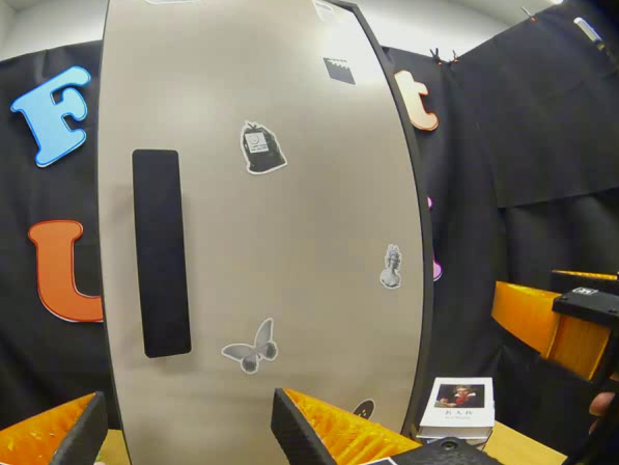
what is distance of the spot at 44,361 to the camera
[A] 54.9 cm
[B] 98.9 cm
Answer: [A] 54.9 cm
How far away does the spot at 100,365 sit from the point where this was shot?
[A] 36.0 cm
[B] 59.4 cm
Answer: [B] 59.4 cm
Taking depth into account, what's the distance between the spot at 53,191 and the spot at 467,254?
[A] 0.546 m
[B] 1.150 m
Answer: [B] 1.150 m
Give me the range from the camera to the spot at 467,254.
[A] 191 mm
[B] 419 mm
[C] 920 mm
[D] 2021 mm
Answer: [C] 920 mm
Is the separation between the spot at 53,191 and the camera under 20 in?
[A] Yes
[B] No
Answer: [B] No
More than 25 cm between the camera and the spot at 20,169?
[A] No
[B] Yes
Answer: [B] Yes
